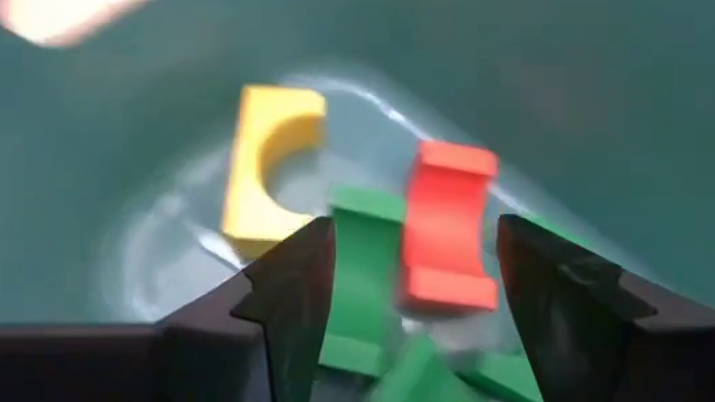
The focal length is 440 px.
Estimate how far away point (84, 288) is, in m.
0.154
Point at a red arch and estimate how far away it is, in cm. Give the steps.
Position in the image: (450, 244)
Edges: (450, 144), (450, 311)
Apparent span = 311 − 144 = 167 px
Actual span ≈ 6.0 cm
Distance = focal length × actual span / apparent span = 440 × 6.0 / 167 = 15.8 cm
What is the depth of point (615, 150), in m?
0.158
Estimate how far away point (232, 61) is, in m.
0.179
